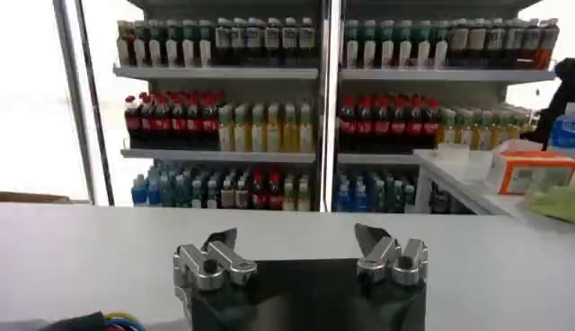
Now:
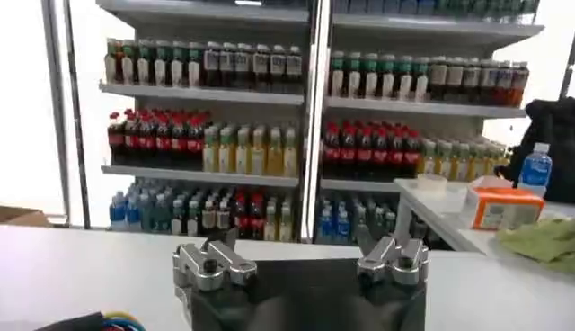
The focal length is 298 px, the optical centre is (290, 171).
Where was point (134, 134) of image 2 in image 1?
[150, 117]
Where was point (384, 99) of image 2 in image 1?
[401, 68]
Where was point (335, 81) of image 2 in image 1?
[350, 52]
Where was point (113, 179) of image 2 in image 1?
[133, 163]
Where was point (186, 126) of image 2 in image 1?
[200, 106]
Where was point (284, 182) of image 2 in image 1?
[301, 158]
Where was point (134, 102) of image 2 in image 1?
[148, 84]
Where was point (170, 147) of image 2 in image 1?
[186, 128]
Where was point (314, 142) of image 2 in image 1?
[330, 117]
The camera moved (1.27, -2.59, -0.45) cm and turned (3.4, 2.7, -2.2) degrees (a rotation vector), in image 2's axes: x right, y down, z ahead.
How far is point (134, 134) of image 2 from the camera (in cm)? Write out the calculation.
Same point in image 1: (150, 117)
Lens distortion: small
Without the rotation = (150, 117) rotated by (-3.4, -2.7, 2.2) degrees = (136, 128)
Shift in y = 128 − 134 = -6 px, too small to triangulate
Depth by eye ≈ 131.0 cm
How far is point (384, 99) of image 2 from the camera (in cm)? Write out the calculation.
Same point in image 1: (401, 68)
Lens distortion: small
Without the rotation = (401, 68) rotated by (-3.4, -2.7, 2.2) degrees = (387, 93)
Shift in y = 93 − 99 = -6 px, too small to triangulate
Depth by eye ≈ 129.5 cm
